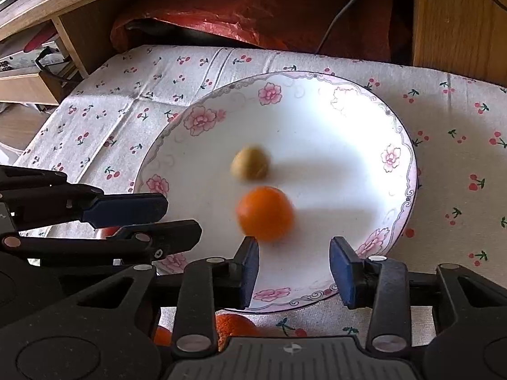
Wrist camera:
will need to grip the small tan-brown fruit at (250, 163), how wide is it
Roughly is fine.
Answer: 3 centimetres.
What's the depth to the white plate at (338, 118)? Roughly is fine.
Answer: 24 centimetres.
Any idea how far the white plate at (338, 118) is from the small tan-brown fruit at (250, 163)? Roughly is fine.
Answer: 7 centimetres.
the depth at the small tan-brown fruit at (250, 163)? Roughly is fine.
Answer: 23 centimetres.
